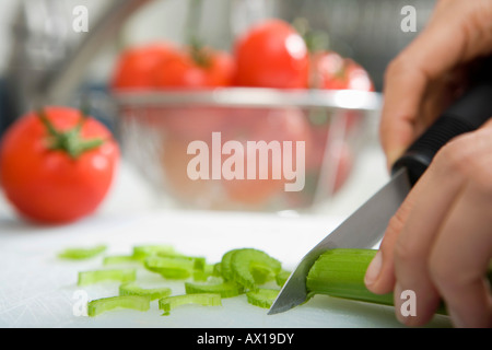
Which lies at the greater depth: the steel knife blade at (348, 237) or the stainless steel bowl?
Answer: the stainless steel bowl
